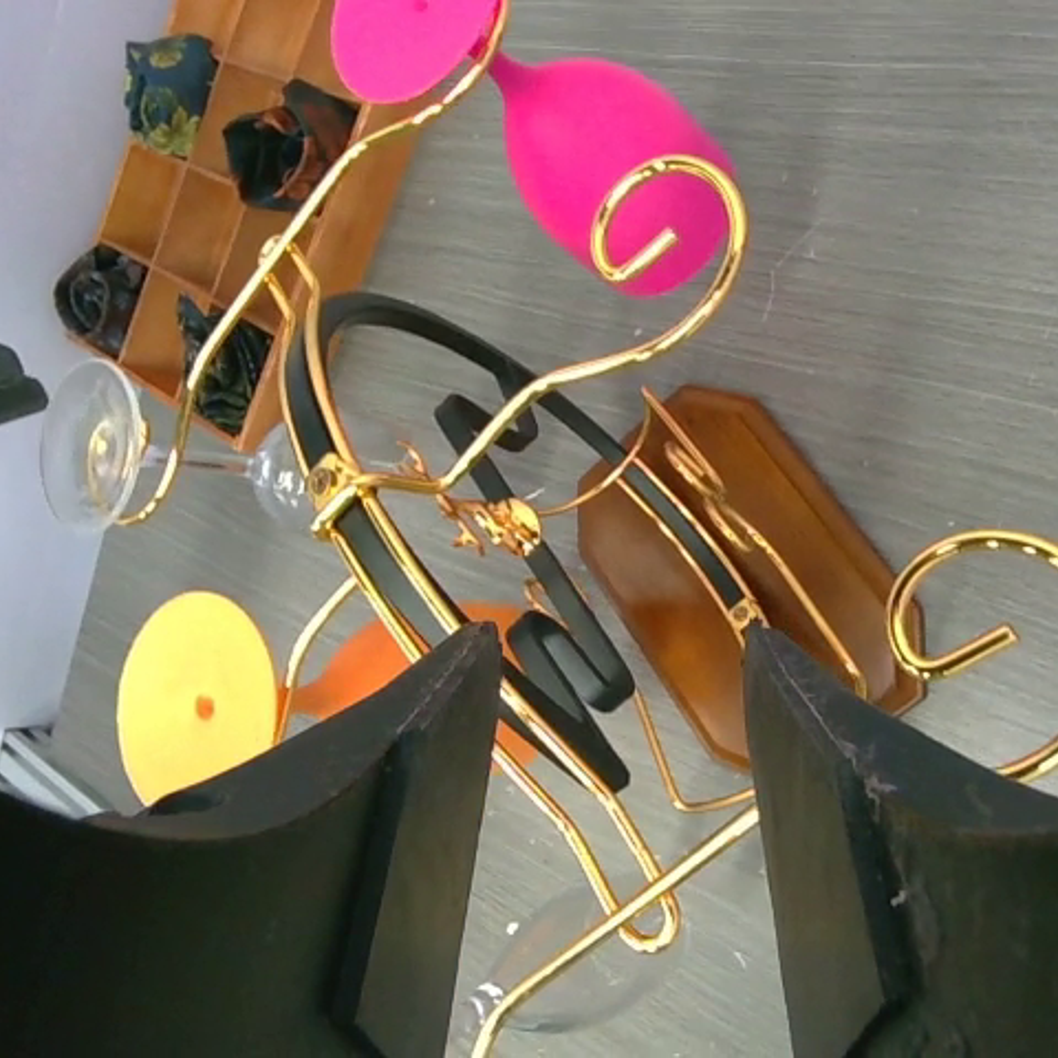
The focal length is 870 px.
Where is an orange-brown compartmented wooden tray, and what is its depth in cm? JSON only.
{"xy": [175, 214], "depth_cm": 67.6}
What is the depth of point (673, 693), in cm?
48.5
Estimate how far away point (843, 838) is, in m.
0.080
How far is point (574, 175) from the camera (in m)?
0.345
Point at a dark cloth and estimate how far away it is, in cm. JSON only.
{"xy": [283, 148], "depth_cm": 58.1}
